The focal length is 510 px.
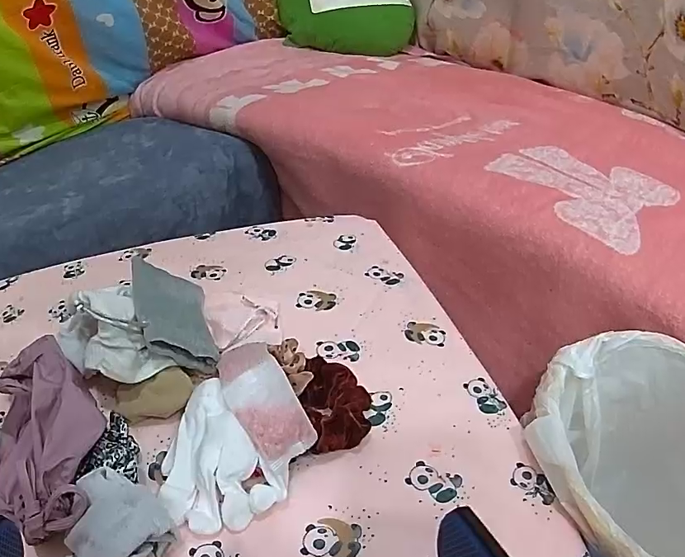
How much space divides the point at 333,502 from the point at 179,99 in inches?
35.11

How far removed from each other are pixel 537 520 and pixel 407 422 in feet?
0.378

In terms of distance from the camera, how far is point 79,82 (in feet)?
2.952

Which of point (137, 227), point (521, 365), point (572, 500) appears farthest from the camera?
point (137, 227)

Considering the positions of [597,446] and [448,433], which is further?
[597,446]

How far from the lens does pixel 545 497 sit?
29.3cm

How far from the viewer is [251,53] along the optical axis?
1.129 meters

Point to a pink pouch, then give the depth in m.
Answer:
(270, 407), 0.293 m

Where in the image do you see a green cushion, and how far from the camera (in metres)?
(344, 2), 1.170 metres

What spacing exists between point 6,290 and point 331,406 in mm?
400

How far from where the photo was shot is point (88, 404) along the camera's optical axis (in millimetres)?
299

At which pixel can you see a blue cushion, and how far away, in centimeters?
(55, 225), 63.8 centimeters

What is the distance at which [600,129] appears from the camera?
2.631ft

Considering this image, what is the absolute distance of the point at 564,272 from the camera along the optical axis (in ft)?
1.606

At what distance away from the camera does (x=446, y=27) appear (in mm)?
1171

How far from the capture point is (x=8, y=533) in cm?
8.1

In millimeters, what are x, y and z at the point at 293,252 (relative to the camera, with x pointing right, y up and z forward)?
(-50, 27, 524)

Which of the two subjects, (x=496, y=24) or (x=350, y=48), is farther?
(x=350, y=48)

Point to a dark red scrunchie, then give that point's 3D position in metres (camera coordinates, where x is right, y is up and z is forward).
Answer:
(336, 407), at (-0.003, -0.083, 0.323)

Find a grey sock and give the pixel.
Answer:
(121,531)

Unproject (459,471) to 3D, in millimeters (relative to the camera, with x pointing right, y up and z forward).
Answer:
(81, -122, 311)

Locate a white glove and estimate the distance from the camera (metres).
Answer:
[220, 464], 0.278 metres

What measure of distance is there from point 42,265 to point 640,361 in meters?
0.722
